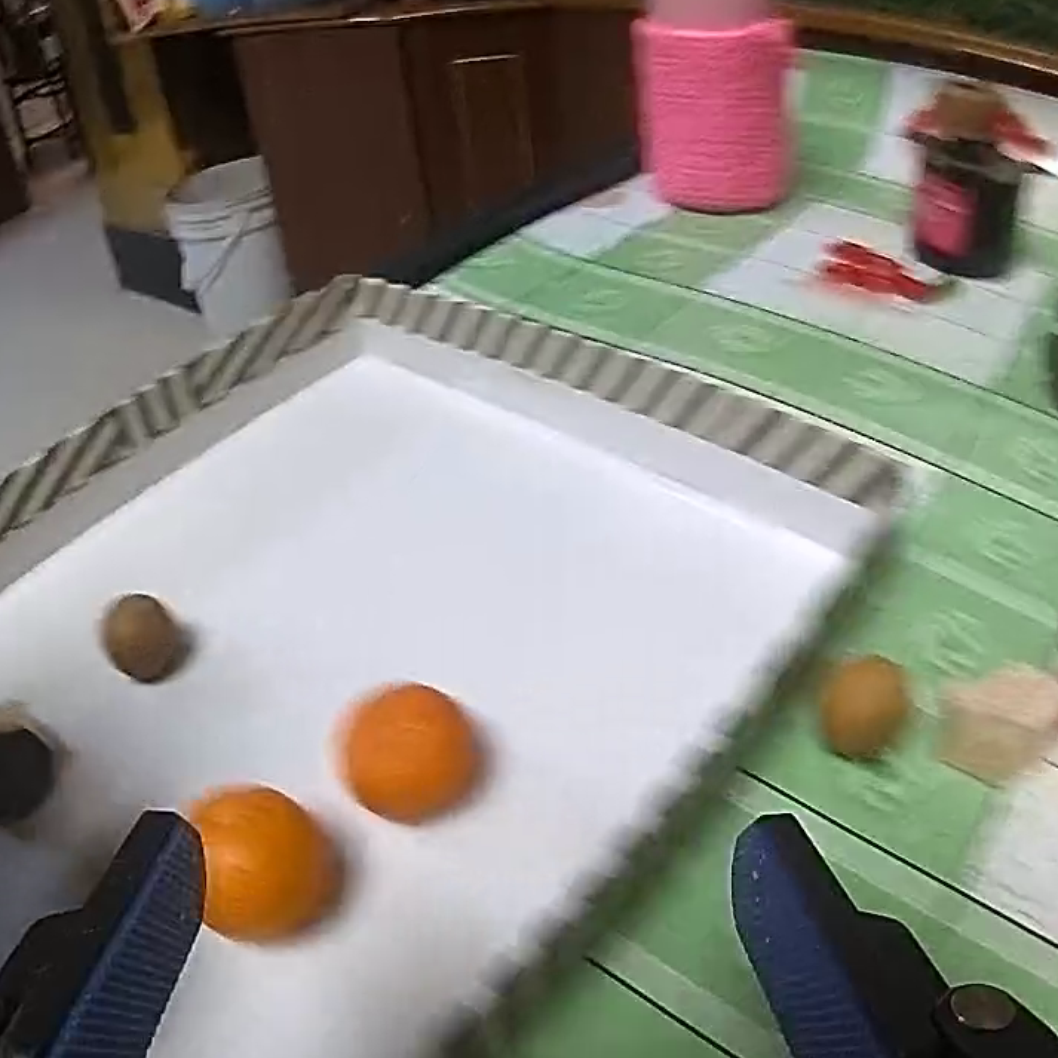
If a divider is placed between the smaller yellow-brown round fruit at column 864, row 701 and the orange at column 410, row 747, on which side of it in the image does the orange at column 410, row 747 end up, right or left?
left
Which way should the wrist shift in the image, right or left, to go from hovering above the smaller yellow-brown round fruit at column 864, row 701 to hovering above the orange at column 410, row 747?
left
